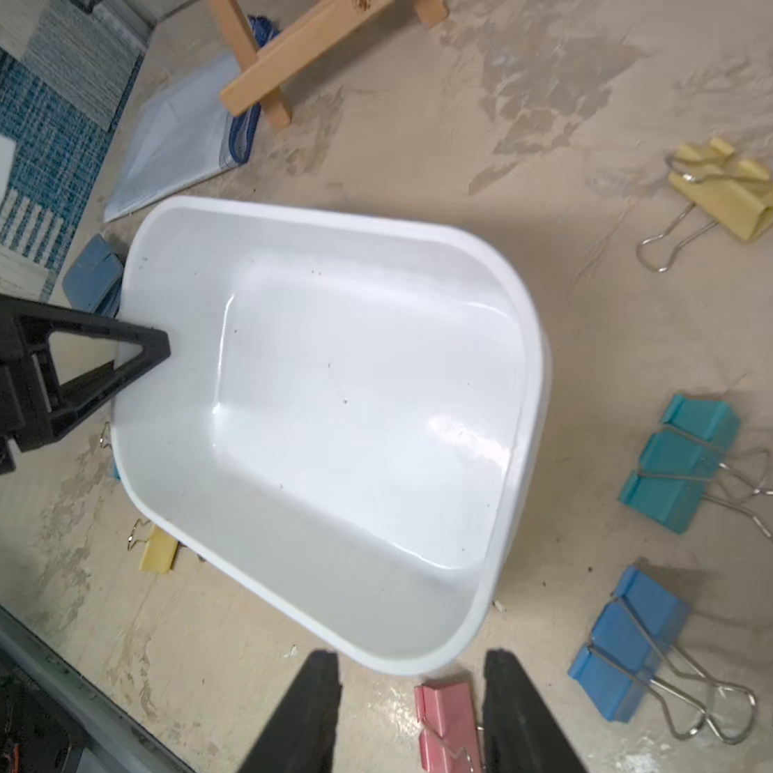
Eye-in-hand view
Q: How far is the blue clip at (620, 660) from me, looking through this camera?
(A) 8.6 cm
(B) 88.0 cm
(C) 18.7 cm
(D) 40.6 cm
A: (C)
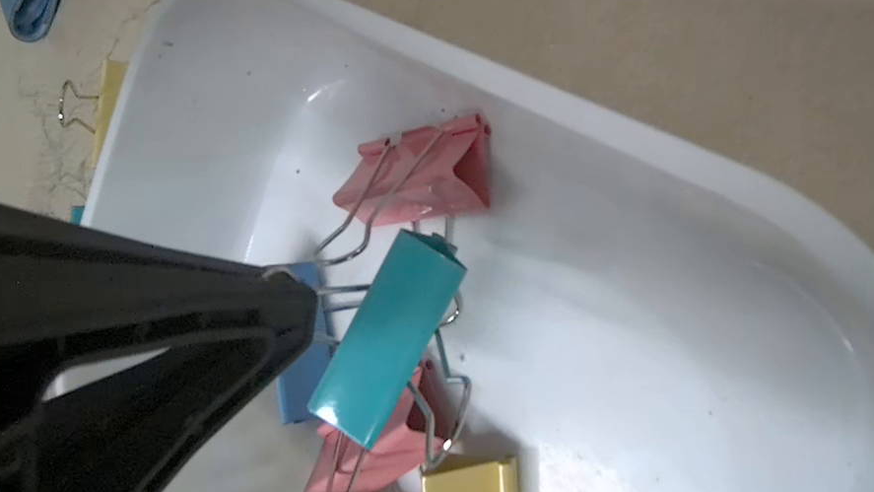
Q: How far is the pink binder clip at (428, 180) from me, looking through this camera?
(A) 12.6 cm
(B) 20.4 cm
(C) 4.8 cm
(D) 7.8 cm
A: (B)
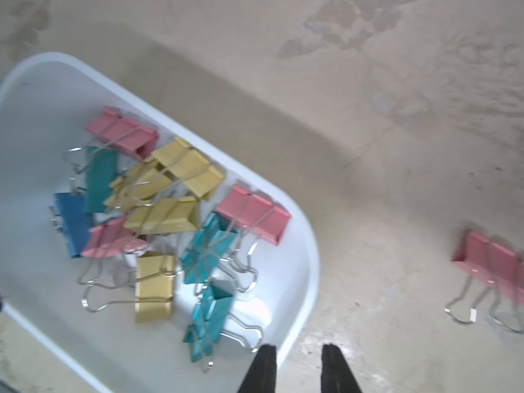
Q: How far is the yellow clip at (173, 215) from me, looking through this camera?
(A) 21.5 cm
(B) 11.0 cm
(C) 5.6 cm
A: (A)
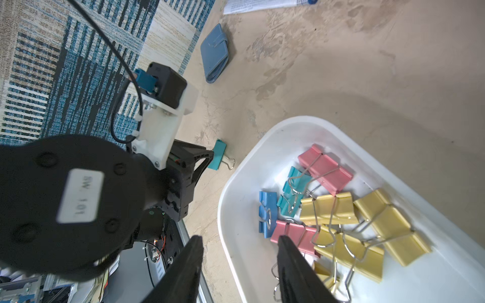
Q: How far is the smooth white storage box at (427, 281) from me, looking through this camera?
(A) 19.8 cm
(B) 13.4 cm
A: (B)
